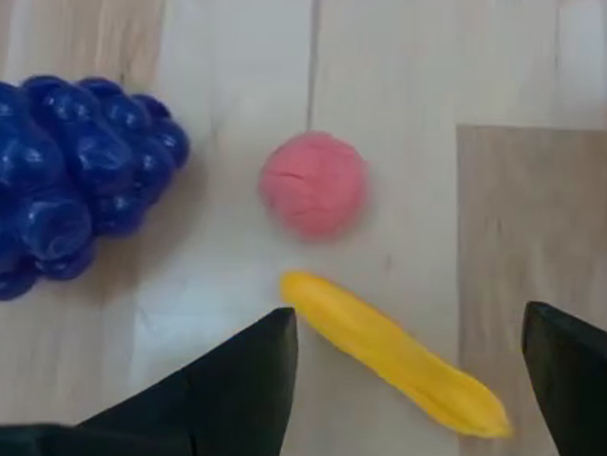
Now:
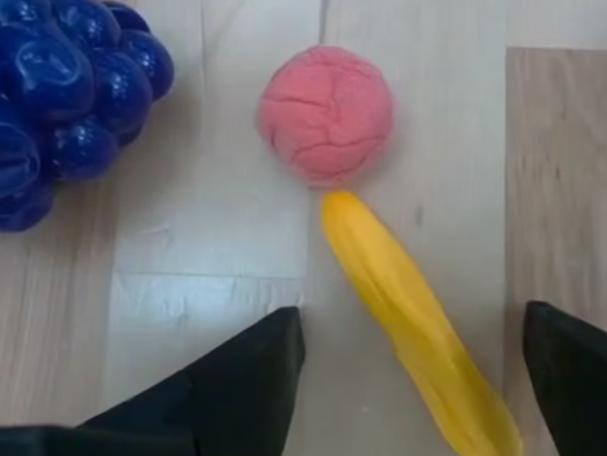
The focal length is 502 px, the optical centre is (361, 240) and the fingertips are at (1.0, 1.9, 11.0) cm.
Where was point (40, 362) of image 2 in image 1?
[74, 384]
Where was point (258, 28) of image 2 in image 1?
[256, 113]
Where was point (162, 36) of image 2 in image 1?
[180, 119]
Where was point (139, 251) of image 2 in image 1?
[157, 293]
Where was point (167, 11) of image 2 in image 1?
[181, 98]
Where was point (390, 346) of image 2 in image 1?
[368, 369]
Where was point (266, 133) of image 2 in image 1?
[266, 200]
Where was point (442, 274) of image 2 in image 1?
[408, 308]
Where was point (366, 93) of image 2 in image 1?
[346, 170]
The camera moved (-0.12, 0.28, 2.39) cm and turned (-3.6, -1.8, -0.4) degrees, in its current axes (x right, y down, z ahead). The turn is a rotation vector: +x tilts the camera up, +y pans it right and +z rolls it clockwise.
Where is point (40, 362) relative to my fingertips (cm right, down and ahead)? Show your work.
In image 1: (74, 384)
Lens distortion: small
With the camera's turn undone = (74, 384) rotated by (3.6, 1.8, 0.4) degrees = (98, 346)
Disparity in x = 98 - 40 = 58 px
Pixels from centre = 98 - 361 = -263 px
Depth = (focal length * move right - pixels from centre * move ahead) / disparity = (502 * (-0.12) - (-263) * 2.39) / 58 = (-60.24 - (-628.57)) / 58 = 568.33 / 58 = 9.8 cm
Right of the camera = (x - centre x) * depth / focal length = (40 - 361) * 9.8 / 502 = -6.3 cm
Down from the camera = (y - centre y) * depth / focal length = (362 - 240) * 9.8 / 502 = 2.4 cm
From the fingertips = (right, down, depth) - fingertips = (-6.3, 2.4, 9.8) - (1.0, 1.9, 11.0) = (-7.3, 0.5, -1.2) cm
Would the fingertips close on that exact spot? no
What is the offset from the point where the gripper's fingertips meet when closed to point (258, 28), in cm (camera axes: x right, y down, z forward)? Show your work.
In image 1: (256, 113)
Lens distortion: small
With the camera's turn undone = (256, 113) rotated by (3.6, 1.8, 0.4) degrees = (272, 79)
Disparity in y = 79 - 28 = 51 px
Pixels from centre = 79 - 240 = -161 px
Depth = (focal length * move down - pixels from centre * move ahead) / disparity = (502 * 0.28 - (-161) * 2.39) / 51 = (140.56 - (-384.79)) / 51 = 525.35 / 51 = 10.3 cm
Right of the camera = (x - centre x) * depth / focal length = (258 - 361) * 10.3 / 502 = -2.1 cm
Down from the camera = (y - centre y) * depth / focal length = (28 - 240) * 10.3 / 502 = -4.3 cm
From the fingertips = (right, down, depth) - fingertips = (-2.1, -4.3, 10.3) - (1.0, 1.9, 11.0) = (-3.1, -6.2, -0.7) cm
Would the fingertips close on that exact spot? no
